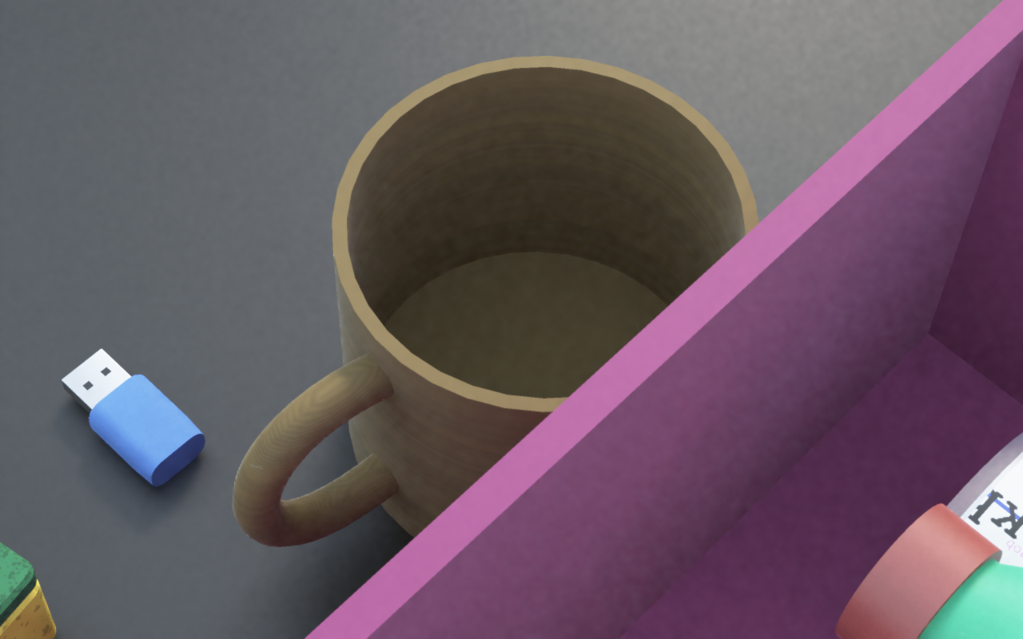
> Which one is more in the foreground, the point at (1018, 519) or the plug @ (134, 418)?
The point at (1018, 519).
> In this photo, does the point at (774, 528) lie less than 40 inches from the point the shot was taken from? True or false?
True.
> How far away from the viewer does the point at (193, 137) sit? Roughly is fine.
Approx. 22 inches.
